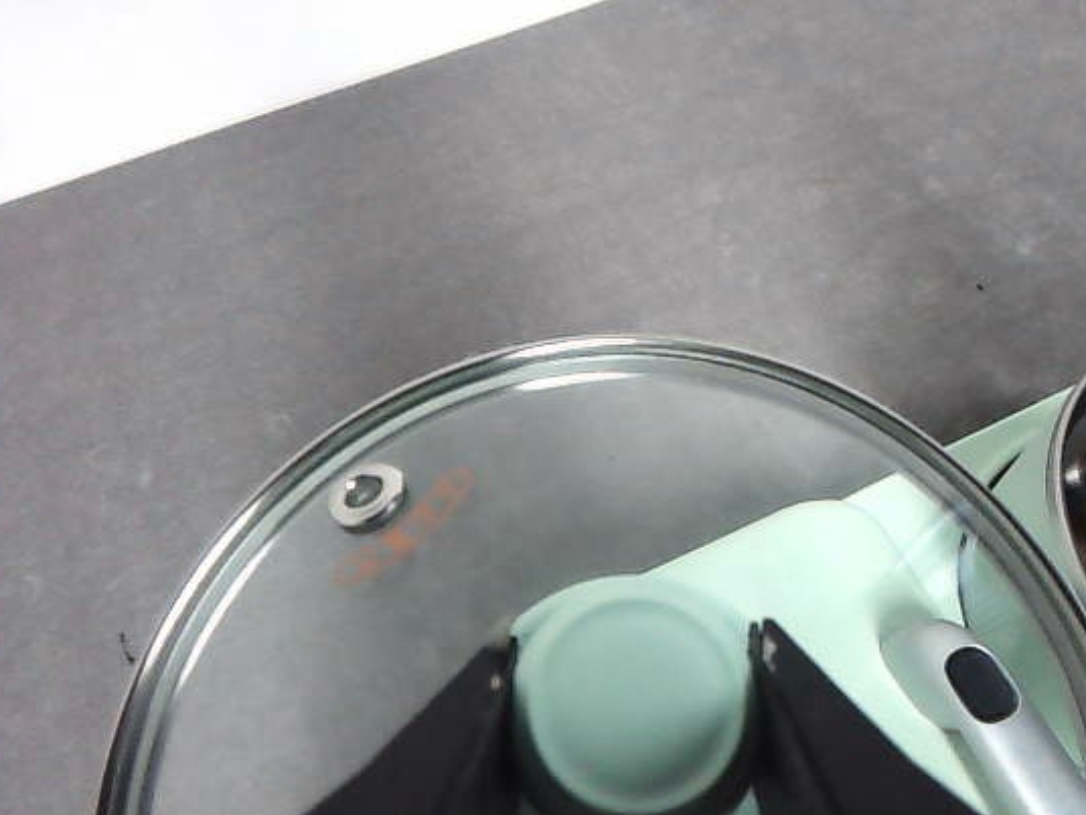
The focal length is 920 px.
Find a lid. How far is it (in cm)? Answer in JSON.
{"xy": [311, 627], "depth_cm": 15.7}
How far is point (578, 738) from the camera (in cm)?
10.5
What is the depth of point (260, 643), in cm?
15.6
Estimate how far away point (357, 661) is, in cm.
15.5
